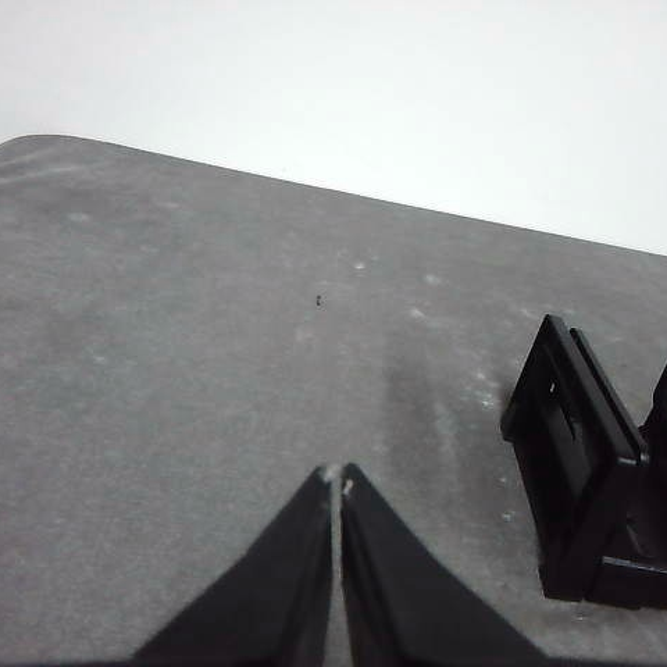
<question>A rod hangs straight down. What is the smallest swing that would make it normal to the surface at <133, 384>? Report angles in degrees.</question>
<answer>Around 0°</answer>
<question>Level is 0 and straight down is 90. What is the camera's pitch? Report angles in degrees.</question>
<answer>Around 30°</answer>
